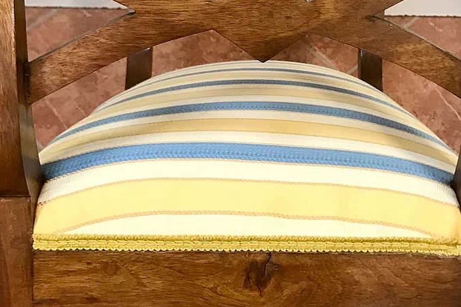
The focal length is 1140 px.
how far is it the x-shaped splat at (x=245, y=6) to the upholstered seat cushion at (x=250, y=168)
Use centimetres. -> About 15.1 cm
